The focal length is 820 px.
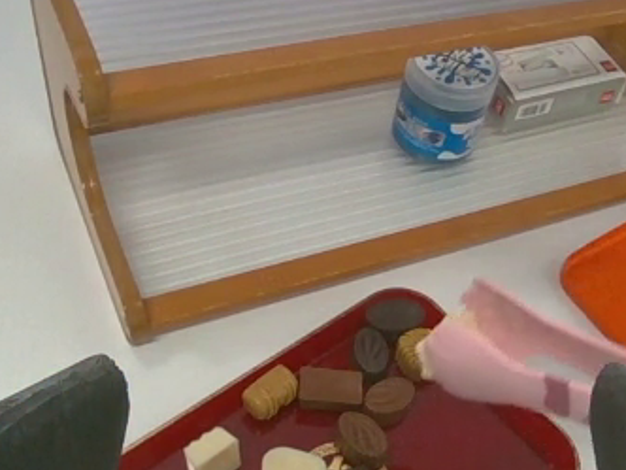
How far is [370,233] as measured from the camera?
0.561 m

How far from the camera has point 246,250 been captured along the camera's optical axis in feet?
1.772

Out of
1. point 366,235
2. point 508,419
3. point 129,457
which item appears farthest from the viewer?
point 366,235

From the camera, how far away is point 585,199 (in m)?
0.590

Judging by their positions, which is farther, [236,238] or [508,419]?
[236,238]

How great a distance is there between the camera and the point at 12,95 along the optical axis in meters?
0.610

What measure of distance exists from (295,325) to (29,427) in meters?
0.398

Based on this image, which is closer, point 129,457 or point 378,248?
point 129,457

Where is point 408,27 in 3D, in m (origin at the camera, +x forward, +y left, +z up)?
(0.464, -0.055, 0.117)

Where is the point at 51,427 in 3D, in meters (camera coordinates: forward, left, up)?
(0.120, 0.037, -0.028)

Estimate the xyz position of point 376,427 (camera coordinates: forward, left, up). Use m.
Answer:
(0.451, -0.036, -0.108)

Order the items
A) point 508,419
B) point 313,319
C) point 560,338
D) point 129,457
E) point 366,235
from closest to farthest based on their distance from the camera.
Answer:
point 560,338
point 129,457
point 508,419
point 313,319
point 366,235

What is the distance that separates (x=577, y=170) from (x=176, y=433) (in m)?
0.369

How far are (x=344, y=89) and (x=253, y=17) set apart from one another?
0.653 ft

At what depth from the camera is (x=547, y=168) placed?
0.621 meters

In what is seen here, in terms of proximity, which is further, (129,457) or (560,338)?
(129,457)

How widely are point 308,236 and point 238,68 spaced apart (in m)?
0.156

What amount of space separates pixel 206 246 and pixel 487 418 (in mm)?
210

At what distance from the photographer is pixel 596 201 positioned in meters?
0.592

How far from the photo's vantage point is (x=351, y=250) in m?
0.532

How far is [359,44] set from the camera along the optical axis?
451 millimetres

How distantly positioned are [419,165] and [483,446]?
22.7 cm

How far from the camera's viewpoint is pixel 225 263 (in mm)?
532
